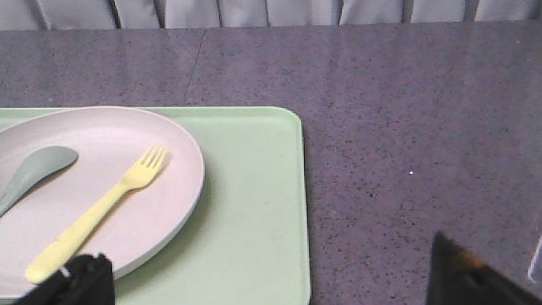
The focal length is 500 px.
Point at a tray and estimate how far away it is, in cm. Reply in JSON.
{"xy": [230, 280], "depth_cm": 35.6}
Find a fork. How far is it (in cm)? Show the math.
Pixel: (149, 166)
Endpoints: (29, 280), (167, 149)
Span in pixels = sqrt((167 - 29)^2 + (280 - 149)^2) = 190 px
Physical span ≈ 16.1 cm
Depth = focal length * physical span / span in pixels = 500 * 16.1 / 190 = 42.4 cm
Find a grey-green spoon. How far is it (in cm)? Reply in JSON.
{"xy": [45, 161], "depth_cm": 44.6}
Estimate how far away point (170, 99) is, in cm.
56.3
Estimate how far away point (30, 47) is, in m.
0.685
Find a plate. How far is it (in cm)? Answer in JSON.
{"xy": [111, 136], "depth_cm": 48.3}
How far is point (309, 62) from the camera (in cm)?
62.3
